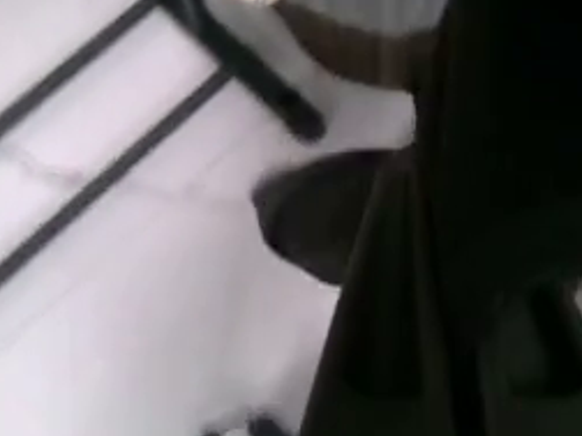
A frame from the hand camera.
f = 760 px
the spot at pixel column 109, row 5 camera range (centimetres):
97.6
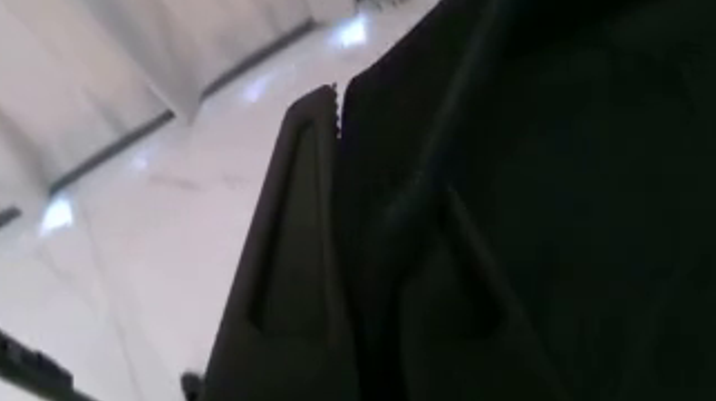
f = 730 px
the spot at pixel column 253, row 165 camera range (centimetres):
146.7
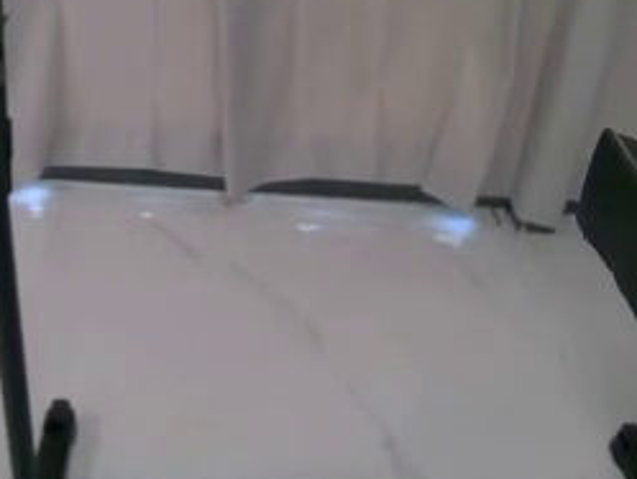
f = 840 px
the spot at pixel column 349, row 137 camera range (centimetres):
155.2
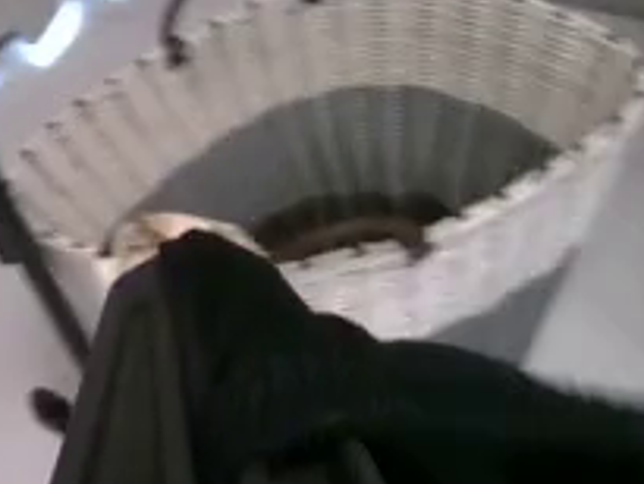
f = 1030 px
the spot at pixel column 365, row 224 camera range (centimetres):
119.2
